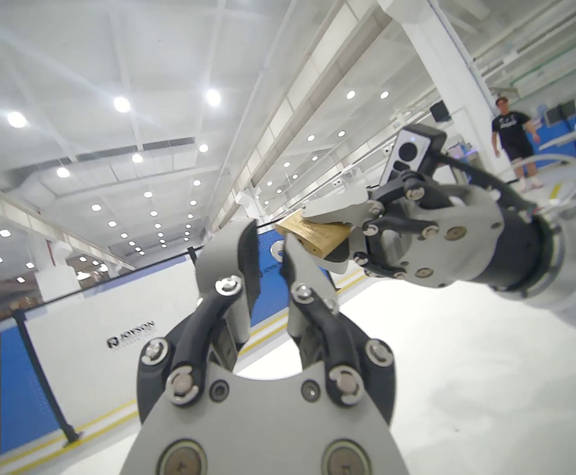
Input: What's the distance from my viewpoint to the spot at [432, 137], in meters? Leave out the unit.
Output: 0.180
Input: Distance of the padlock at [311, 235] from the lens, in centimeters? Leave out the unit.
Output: 15.2
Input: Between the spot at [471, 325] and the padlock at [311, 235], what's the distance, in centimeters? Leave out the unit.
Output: 43.4
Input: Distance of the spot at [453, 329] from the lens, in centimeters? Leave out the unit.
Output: 38.3
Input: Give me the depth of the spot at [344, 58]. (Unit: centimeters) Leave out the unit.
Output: 610.1
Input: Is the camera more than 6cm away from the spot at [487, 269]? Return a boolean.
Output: true
